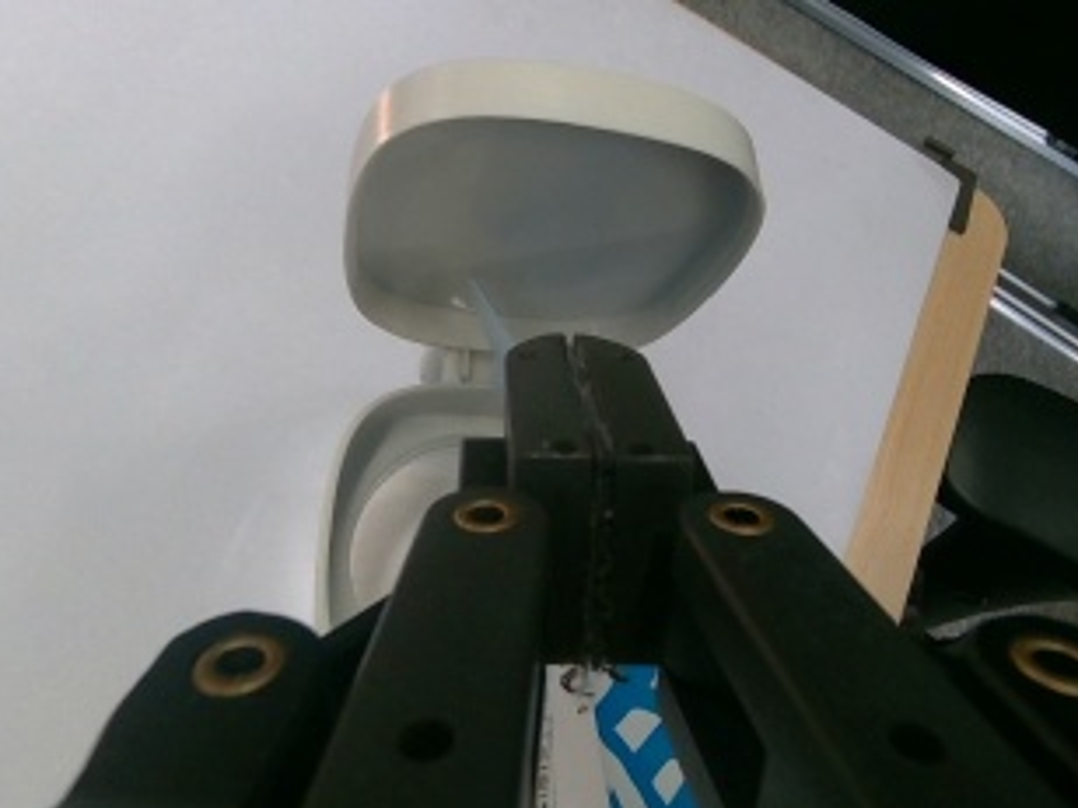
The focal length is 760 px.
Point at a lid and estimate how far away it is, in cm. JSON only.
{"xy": [558, 211], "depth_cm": 14.2}
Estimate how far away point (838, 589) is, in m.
0.07
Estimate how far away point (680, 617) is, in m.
0.08
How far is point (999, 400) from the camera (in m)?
0.41
